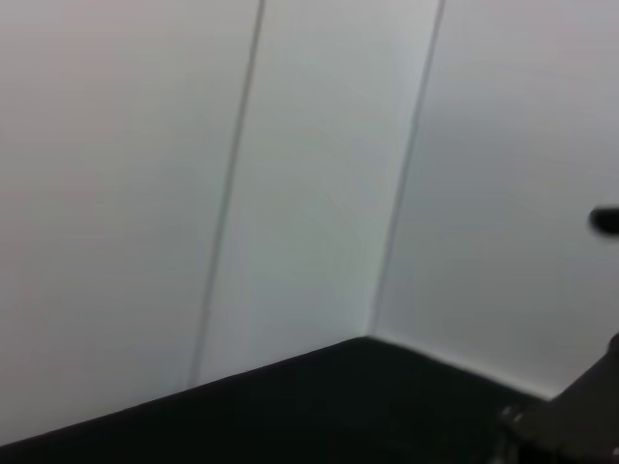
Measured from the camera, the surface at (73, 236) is 44 cm away.
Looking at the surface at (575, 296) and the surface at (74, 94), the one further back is the surface at (575, 296).
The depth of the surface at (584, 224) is 78 cm.
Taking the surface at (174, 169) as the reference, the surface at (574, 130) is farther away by 26 cm.
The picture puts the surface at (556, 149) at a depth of 79 cm.
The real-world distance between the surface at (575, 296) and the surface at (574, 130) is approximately 22 cm.
